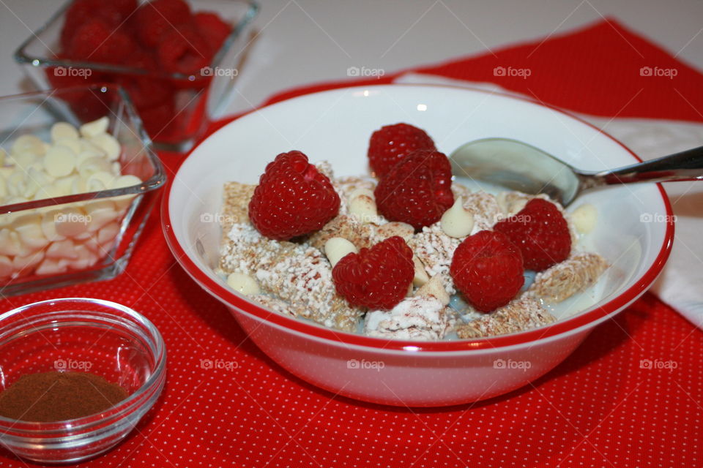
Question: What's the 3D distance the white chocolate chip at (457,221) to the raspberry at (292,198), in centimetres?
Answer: 5.1cm

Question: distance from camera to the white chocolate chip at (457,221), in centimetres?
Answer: 30.5cm

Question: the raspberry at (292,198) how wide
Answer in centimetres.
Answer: 2.4cm

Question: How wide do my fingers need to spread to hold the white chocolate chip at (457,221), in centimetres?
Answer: 1.0cm

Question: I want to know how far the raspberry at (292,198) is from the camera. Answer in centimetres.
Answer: 29.2cm

